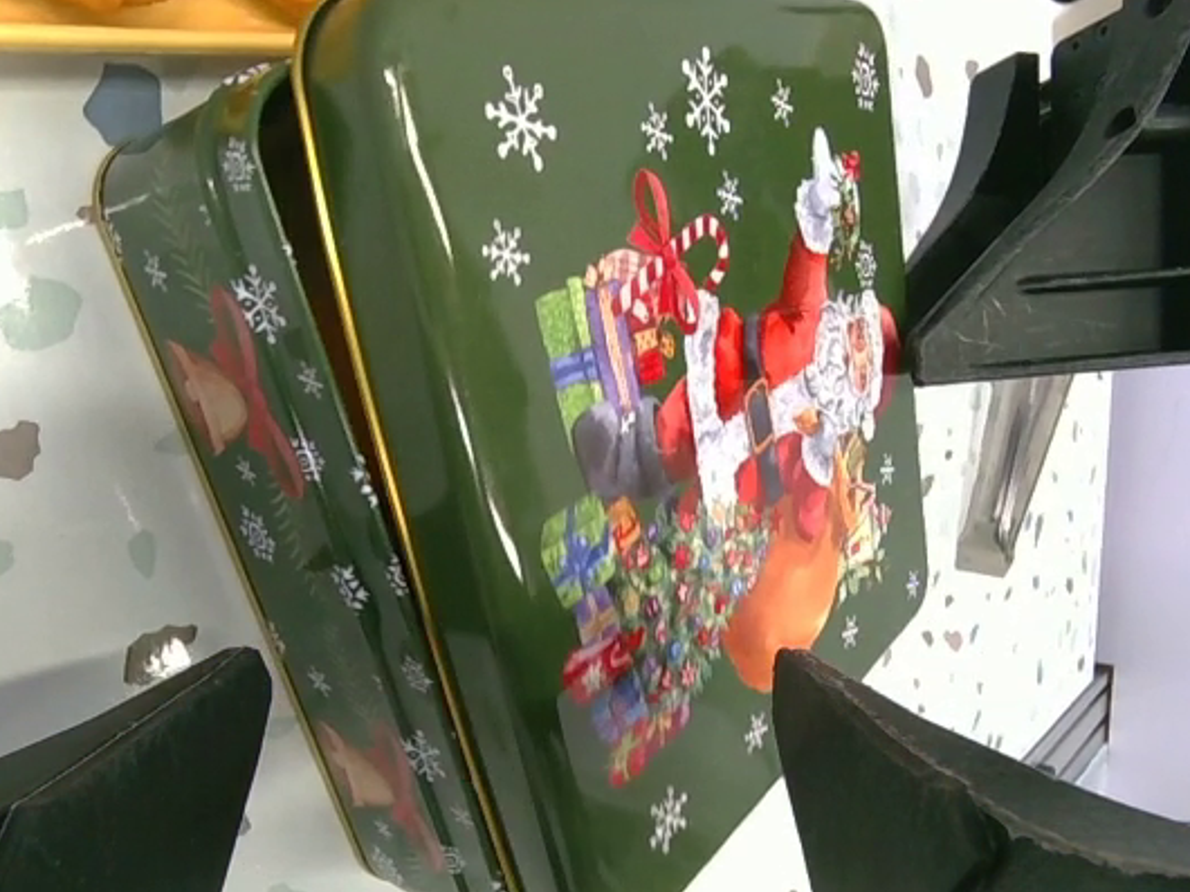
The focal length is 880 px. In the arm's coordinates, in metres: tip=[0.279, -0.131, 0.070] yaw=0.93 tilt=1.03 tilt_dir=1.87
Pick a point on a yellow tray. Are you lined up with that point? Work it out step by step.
Yellow tray: at (218, 14)
Spot straight below the gripper: (516, 666)
Gap right in the image ≈ -0.027 m
Gap up in the image ≈ 0.115 m
Image right, in the arm's axes = (cos(yaw), sin(yaw)) = (cos(0.93), sin(0.93)) = (0.598, 0.802)
Image up, in the arm's axes = (-sin(yaw), cos(yaw)) = (-0.802, 0.598)
Move = gap right * image right + gap up * image up = -0.027 * (0.598, 0.802) + 0.115 * (-0.802, 0.598) = (-0.108, 0.047) m
Goal = tip + move = (0.279, -0.131) + (-0.108, 0.047) = (0.171, -0.084) m
Distance to move = sqrt((-0.108)^2 + 0.047^2) = 0.118 m
Lined up (within 0.02 m)? 0.118 >= 0.02, so no
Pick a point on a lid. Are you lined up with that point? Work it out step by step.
Lid: at (618, 266)
Spot straight below the gripper: (516, 666)
Gap right in the image ≈ 0.011 m
Gap up in the image ≈ 0.067 m
Image right, in the arm's axes = (cos(yaw), sin(yaw)) = (cos(0.93), sin(0.93)) = (0.598, 0.802)
Image up, in the arm's axes = (-sin(yaw), cos(yaw)) = (-0.802, 0.598)
Move = gap right * image right + gap up * image up = 0.011 * (0.598, 0.802) + 0.067 * (-0.802, 0.598) = (-0.047, 0.049) m
Goal = tip + move = (0.279, -0.131) + (-0.047, 0.049) = (0.232, -0.082) m
Distance to move = sqrt((-0.047)^2 + 0.049^2) = 0.068 m
Lined up (within 0.02 m)? 0.068 >= 0.02, so no
